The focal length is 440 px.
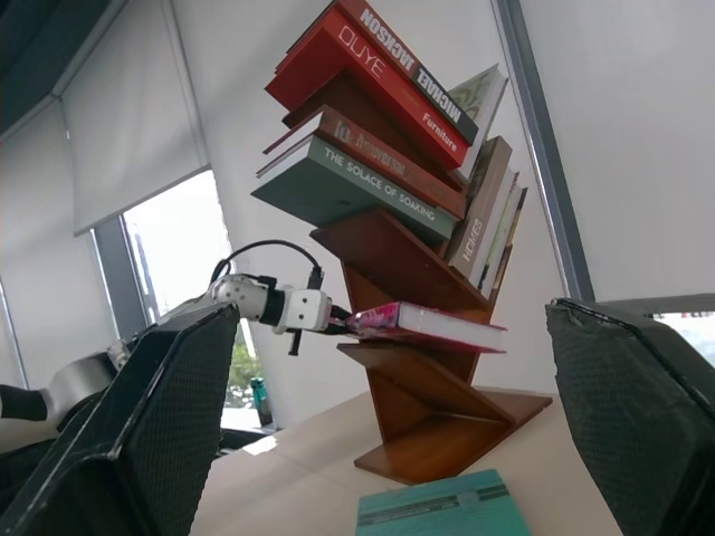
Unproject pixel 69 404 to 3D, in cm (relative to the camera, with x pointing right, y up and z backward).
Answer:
(-27.2, -13.0, -42.2)

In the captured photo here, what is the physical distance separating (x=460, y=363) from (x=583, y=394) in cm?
53.0

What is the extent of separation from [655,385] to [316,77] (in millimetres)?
495

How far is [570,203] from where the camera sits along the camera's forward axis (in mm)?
830

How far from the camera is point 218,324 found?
89mm

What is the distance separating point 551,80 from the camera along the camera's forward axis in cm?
82.2

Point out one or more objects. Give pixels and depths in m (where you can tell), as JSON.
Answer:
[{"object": "bookshelf", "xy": [441, 408]}, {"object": "book", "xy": [430, 322], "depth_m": 0.486}]

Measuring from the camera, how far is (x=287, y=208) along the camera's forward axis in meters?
0.54

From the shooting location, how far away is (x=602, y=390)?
3.06 inches

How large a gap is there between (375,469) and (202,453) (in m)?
0.58

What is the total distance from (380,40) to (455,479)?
49.3 cm

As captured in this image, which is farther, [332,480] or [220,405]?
[332,480]

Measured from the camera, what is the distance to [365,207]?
49.7cm

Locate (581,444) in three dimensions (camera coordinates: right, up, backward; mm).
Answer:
(45, -34, -86)

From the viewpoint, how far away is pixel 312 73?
19.25 inches

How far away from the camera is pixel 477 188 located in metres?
0.58

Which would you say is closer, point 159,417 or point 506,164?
point 159,417

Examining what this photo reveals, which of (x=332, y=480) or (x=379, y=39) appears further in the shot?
(x=332, y=480)
